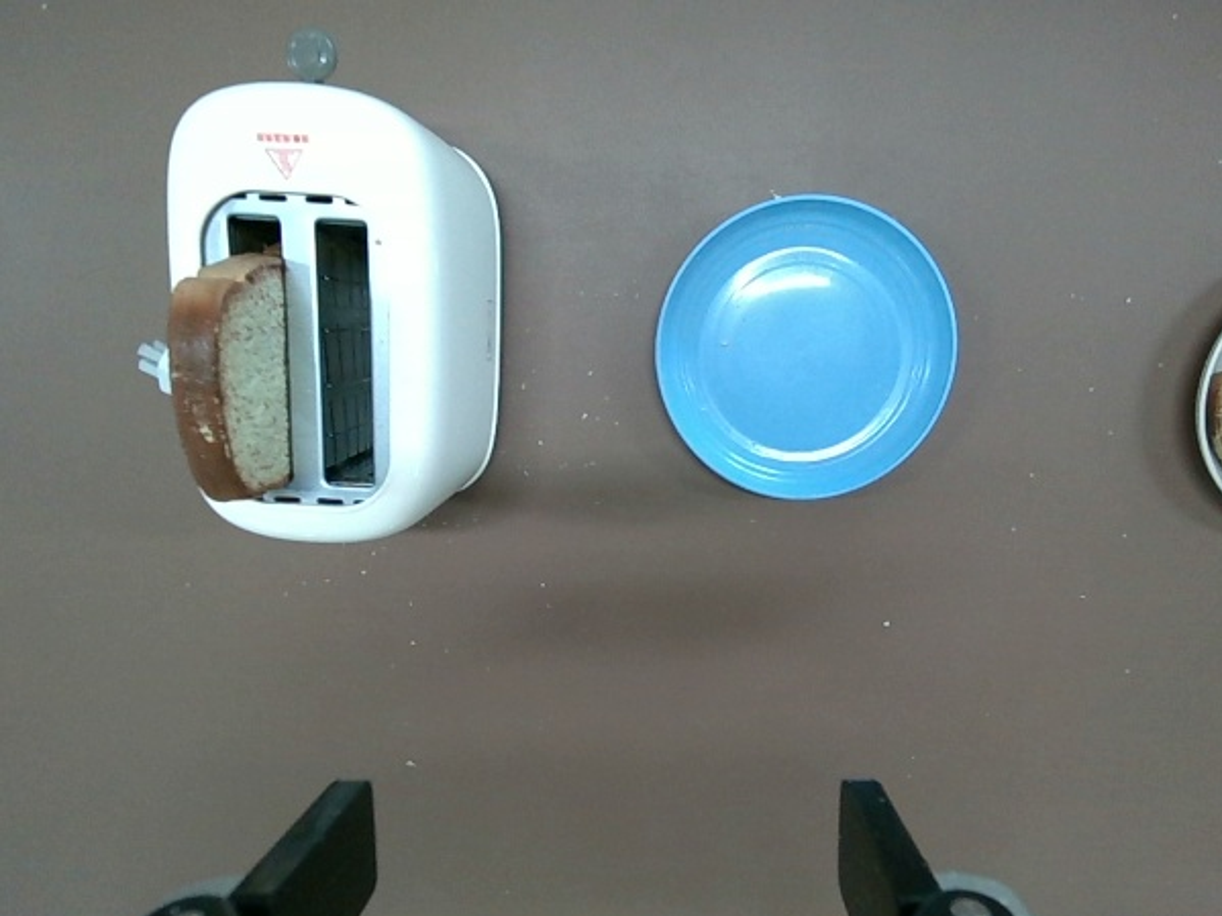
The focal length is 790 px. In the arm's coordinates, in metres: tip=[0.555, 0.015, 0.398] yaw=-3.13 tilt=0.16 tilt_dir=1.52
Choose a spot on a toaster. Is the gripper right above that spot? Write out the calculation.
Toaster: at (419, 307)
Where the gripper would land: (649, 445)
Gap right in the picture ≈ -0.105 m
Gap up in the picture ≈ 0.099 m
Picture right, in the arm's axes = (cos(yaw), sin(yaw)) = (cos(-3.13), sin(-3.13)) = (-1.000, -0.012)
Picture up, in the arm's axes = (-sin(yaw), cos(yaw)) = (0.012, -1.000)
Move = gap right · picture right + gap up · picture up = -0.105 · (-1.000, -0.012) + 0.099 · (0.012, -1.000) = (0.106, -0.098) m
Goal = tip + move = (0.555, 0.015) + (0.106, -0.098) = (0.661, -0.083) m
Distance to move = √(0.106² + (-0.098)²) = 0.144 m
Lined up (within 0.02 m)? 0.144 ≥ 0.02, so no
